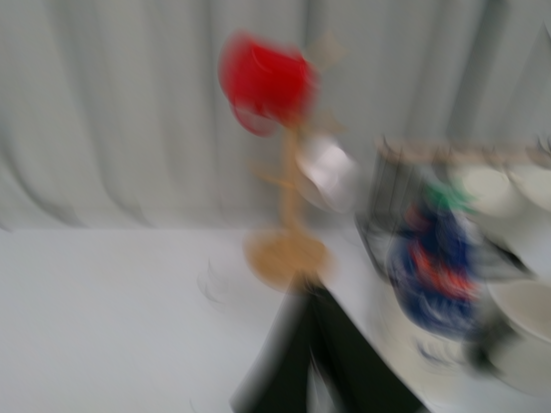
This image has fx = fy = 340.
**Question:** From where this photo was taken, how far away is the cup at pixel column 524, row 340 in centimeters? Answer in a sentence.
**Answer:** Along the camera's viewing axis, the cup at pixel column 524, row 340 is 32.9 centimeters out.

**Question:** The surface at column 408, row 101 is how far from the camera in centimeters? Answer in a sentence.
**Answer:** The surface at column 408, row 101 appears at a camera distance of 50.0 centimeters.

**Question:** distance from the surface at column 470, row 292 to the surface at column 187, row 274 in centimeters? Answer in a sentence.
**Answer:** Measured point to point, the surface at column 470, row 292 and the surface at column 187, row 274 are 37.3 centimeters apart.

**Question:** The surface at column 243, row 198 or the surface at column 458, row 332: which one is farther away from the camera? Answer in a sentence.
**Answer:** For the surface at column 243, row 198 versus the surface at column 458, row 332, the deeper object is the surface at column 243, row 198.

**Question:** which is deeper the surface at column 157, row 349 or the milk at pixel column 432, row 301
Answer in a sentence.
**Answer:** In this photo, of the surface at column 157, row 349 and the milk at pixel column 432, row 301, the more distant one is the surface at column 157, row 349.

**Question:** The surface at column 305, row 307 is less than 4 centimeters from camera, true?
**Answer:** no

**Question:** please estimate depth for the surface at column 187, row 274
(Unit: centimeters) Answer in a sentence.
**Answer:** The surface at column 187, row 274 appears at a camera distance of 50.6 centimeters.

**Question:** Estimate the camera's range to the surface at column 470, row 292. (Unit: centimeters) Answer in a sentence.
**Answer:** The distance from the camera to the surface at column 470, row 292 comes out to 26.1 centimeters.

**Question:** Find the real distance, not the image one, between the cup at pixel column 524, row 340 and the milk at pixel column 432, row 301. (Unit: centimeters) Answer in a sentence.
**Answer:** The cup at pixel column 524, row 340 and the milk at pixel column 432, row 301 sit about 13.6 centimeters from each other.

